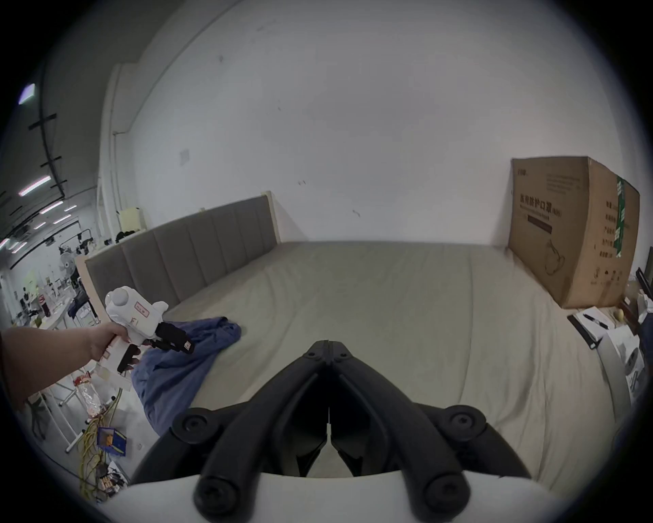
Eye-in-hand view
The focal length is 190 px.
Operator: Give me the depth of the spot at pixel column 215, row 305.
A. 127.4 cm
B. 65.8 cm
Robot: B
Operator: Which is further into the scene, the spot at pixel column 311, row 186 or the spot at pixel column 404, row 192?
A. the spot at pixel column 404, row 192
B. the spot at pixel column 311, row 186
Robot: B
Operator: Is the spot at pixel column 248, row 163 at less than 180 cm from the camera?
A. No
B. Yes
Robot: B
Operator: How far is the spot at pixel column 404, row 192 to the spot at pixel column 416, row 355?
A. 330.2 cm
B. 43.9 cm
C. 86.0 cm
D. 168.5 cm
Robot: C
